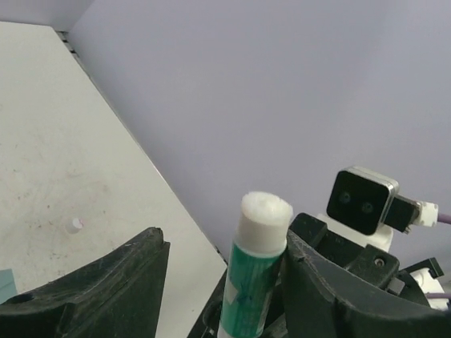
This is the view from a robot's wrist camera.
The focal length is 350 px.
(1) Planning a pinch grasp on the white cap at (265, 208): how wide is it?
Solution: Roughly 1.6 cm
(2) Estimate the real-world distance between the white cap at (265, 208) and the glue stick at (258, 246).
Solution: Roughly 1.3 cm
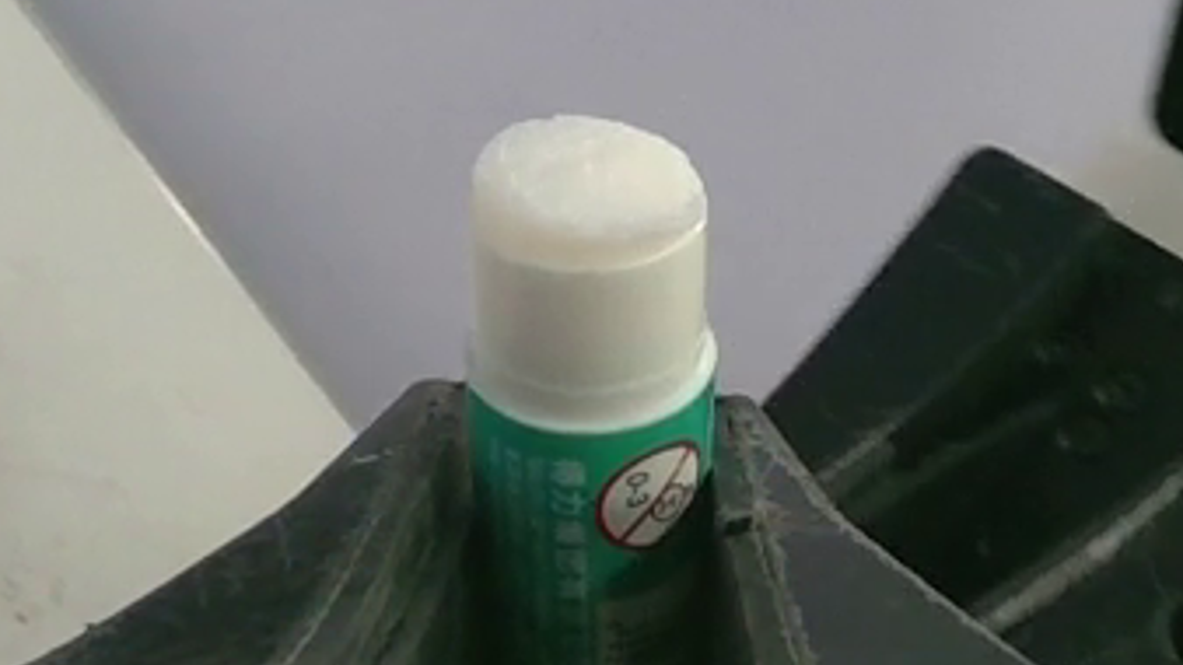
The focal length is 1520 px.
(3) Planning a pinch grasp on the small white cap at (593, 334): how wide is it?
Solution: Roughly 1.7 cm
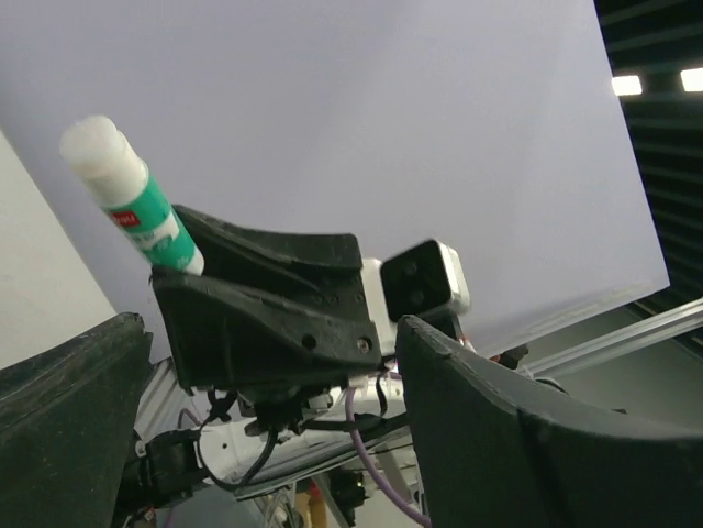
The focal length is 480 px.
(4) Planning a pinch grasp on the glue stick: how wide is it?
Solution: Roughly 1.7 cm
